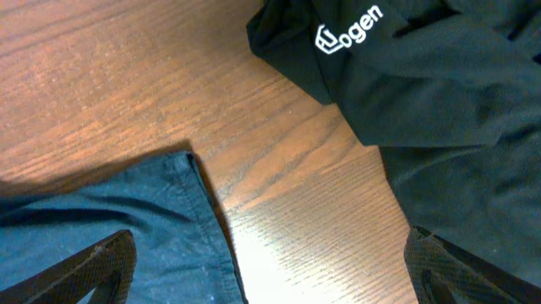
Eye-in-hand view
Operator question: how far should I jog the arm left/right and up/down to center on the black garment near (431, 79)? 0.123 meters right and 0.035 meters up.
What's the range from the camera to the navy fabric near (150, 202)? 0.231 meters.
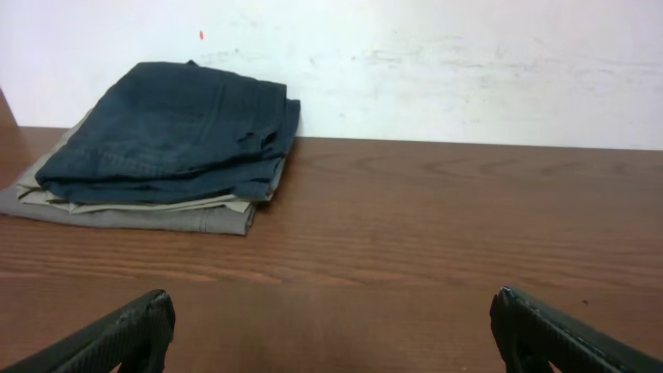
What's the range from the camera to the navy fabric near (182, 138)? 0.405 meters.
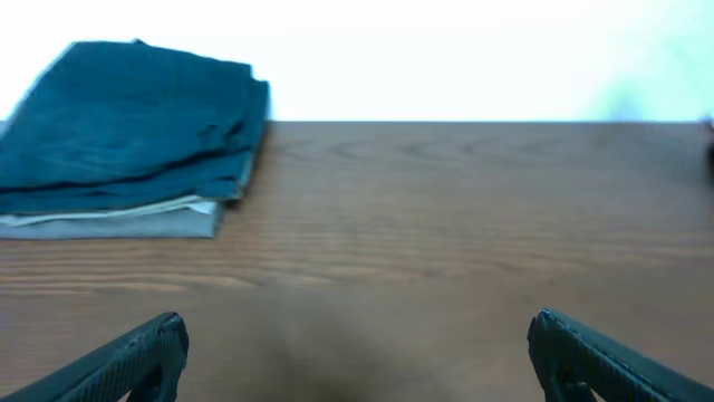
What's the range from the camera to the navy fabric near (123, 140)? 0.383 meters.
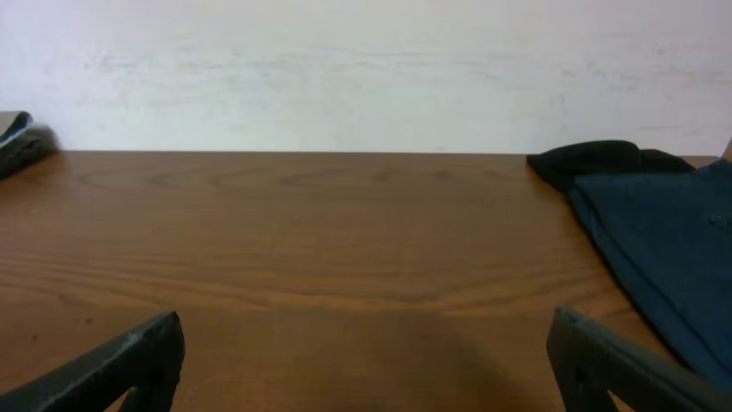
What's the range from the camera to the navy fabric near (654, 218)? 0.391 meters.
